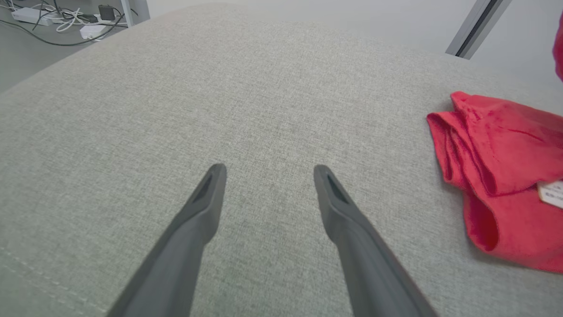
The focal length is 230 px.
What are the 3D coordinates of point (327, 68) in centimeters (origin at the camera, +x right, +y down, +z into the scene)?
(5.0, -10.0, 25.6)

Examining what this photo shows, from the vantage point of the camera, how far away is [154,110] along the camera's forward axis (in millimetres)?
187

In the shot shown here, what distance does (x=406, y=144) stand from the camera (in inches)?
7.34

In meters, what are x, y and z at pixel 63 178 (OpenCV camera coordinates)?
(-0.144, 0.013, 0.147)

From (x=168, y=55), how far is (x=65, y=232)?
19.5 centimetres

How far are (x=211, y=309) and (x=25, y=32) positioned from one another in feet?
6.368

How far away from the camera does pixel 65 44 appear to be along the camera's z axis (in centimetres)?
114.5

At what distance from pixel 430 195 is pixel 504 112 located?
107mm

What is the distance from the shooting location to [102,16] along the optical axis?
117.9 centimetres

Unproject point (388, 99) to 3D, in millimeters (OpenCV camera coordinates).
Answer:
(104, -57, 226)

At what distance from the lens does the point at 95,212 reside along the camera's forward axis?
0.446 feet

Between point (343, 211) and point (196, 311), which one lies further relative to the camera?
point (196, 311)

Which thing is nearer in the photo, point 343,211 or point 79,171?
point 343,211

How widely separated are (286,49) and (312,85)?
8.1cm

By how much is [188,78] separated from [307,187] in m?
0.154

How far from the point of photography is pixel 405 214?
0.149 metres

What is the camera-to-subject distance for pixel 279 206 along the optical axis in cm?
14.5

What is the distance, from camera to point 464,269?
132mm

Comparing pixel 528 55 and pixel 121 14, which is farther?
pixel 121 14

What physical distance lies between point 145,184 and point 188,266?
3.96 inches

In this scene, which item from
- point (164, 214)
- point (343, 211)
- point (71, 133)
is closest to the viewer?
point (343, 211)

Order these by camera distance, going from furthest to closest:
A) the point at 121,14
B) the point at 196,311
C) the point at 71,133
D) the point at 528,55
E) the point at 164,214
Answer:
the point at 121,14 > the point at 528,55 > the point at 71,133 > the point at 164,214 > the point at 196,311

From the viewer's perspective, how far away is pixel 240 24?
1.079ft
